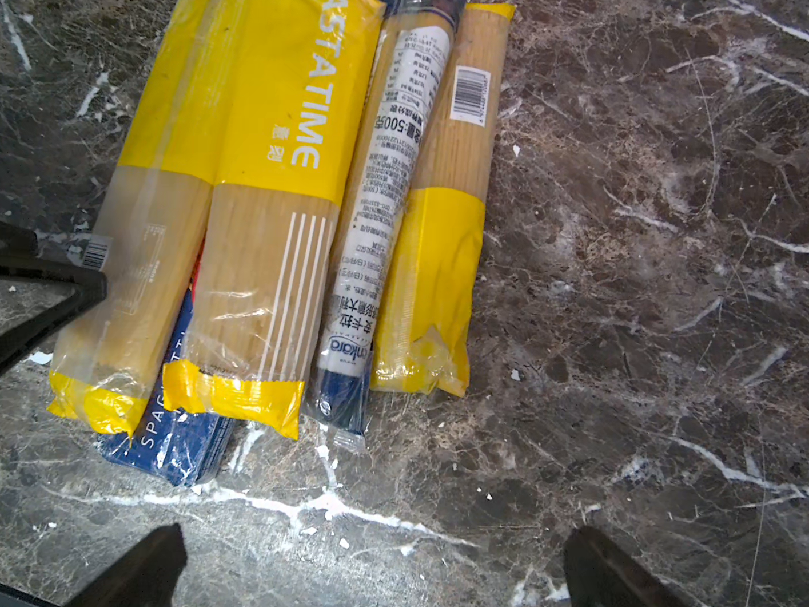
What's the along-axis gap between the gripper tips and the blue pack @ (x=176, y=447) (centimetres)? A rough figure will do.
about 11cm

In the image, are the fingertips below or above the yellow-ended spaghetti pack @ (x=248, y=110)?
below

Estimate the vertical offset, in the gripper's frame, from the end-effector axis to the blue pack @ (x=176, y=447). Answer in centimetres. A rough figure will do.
down by 8cm

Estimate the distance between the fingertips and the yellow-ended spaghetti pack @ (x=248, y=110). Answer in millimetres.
about 231mm

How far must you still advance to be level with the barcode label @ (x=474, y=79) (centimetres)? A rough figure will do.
about 24cm

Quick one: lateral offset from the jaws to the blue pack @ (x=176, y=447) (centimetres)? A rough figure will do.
left by 11cm

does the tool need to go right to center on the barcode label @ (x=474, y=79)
yes

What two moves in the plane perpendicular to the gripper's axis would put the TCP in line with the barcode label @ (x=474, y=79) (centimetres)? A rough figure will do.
right by 7cm, up by 11cm

